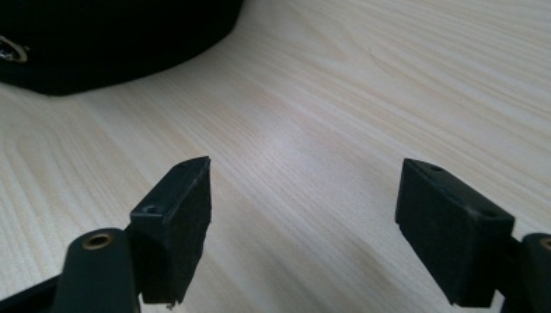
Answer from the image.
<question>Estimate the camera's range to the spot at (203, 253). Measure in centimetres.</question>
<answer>12.4 cm.</answer>
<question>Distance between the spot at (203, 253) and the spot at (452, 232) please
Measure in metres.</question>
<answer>0.090 m.</answer>
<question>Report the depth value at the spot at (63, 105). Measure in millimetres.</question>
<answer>180 mm.</answer>
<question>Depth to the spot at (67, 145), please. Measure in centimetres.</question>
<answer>16.2 cm.</answer>
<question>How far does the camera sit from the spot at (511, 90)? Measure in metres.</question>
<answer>0.161 m.</answer>
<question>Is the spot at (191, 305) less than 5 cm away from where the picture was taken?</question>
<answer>No.</answer>
